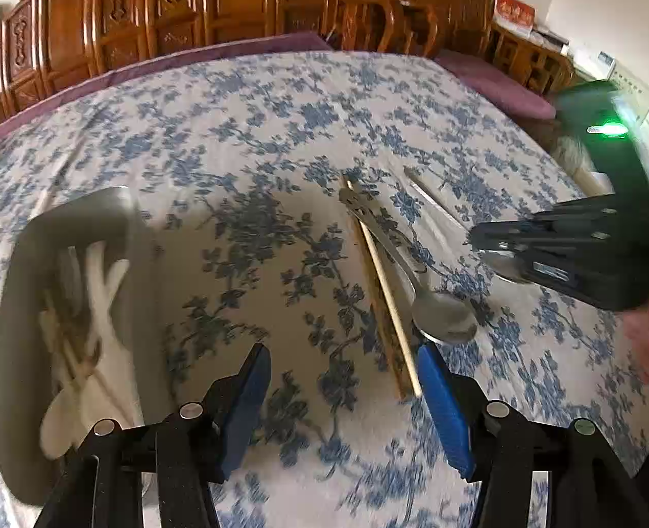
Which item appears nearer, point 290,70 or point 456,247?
point 456,247

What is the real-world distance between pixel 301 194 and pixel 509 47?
144.7cm

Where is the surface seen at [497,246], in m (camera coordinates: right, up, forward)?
(0.117, 0.013, 0.189)

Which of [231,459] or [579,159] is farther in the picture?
[579,159]

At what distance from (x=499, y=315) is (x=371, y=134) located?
0.804 ft

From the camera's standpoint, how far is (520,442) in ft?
0.189

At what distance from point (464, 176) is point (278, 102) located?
255 mm

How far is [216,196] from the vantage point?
26.5 cm

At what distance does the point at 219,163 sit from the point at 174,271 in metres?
0.131

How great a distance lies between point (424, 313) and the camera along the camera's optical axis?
0.207 metres

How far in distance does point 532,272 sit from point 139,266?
0.229 meters

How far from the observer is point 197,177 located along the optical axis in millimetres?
278

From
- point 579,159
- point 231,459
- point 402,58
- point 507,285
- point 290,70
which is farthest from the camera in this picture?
point 579,159

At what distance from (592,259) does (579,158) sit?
1.791 metres

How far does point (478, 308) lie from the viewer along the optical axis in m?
0.217

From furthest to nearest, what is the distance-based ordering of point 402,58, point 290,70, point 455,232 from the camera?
1. point 402,58
2. point 290,70
3. point 455,232

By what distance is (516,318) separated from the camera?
0.215m

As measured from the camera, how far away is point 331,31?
0.890m

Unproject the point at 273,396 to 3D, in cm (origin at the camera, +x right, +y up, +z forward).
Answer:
(-3.1, -7.8, 17.3)

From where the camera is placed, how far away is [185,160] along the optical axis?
29.4cm

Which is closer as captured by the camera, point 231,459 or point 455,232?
point 231,459

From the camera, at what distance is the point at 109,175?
0.277 m

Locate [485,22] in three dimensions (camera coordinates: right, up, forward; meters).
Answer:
(0.751, 1.182, 1.030)
